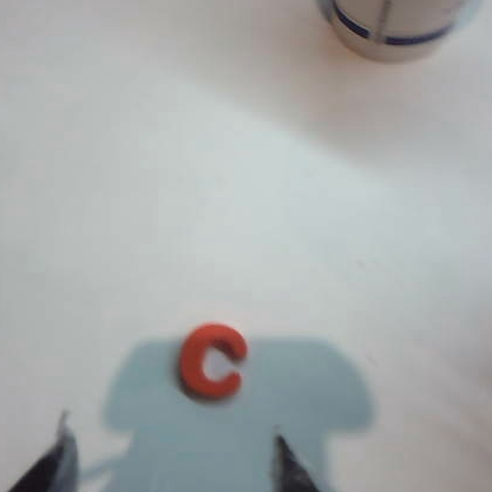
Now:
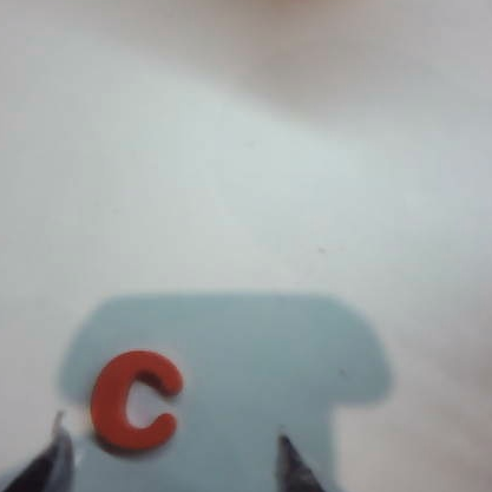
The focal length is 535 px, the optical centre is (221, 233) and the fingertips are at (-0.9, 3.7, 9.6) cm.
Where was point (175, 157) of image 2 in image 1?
[249, 182]
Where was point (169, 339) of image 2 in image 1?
[240, 317]
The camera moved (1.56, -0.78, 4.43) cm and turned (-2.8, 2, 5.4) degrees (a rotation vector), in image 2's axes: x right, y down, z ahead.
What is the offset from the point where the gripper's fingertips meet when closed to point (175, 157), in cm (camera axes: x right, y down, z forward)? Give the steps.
Match in image 1: (249, 182)
Lens distortion: small
Without the rotation = (249, 182) rotated by (2.8, -2, -5.4) degrees = (224, 154)
Shift in x = 224 − 175 = 49 px
Pixels from centre = 224 − 221 = 3 px
Depth = (focal length × move right − pixels from centre × move ahead) / shift = (535 × 1.56 − 3 × 4.43) / 49 = (834.6 − 13.29) / 49 = 821.31 / 49 = 16.8 cm
Right of the camera = (x − centre x) × depth / focal length = (175 − 221) × 16.8 / 535 = -1.4 cm
Down from the camera = (y − centre y) × depth / focal length = (157 − 233) × 16.8 / 535 = -2.4 cm
From the fingertips = (right, down, depth) − fingertips = (-1.4, -2.4, 16.8) − (-0.9, 3.7, 9.6) = (-0.5, -6.1, 7.2) cm
Between the fingers? no
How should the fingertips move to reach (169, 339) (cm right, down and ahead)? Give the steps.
Match in image 1: (240, 317)
Lens distortion: small
Without the rotation = (240, 317) rotated by (2.8, -2, -5.4) degrees = (228, 289)
Shift in x = 228 − 169 = 59 px
Pixels from centre = 228 − 221 = 7 px
Depth = (focal length × move right − pixels from centre × move ahead) / shift = (535 × 1.56 − 7 × 4.43) / 59 = (834.6 − 31.01) / 59 = 803.59 / 59 = 13.6 cm
Right of the camera = (x − centre x) × depth / focal length = (169 − 221) × 13.6 / 535 = -1.3 cm
Down from the camera = (y − centre y) × depth / focal length = (339 − 233) × 13.6 / 535 = 2.7 cm
From the fingertips = (right, down, depth) − fingertips = (-1.3, 2.7, 13.6) − (-0.9, 3.7, 9.6) = (-0.4, -1.0, 4.0) cm
Between the fingers? no
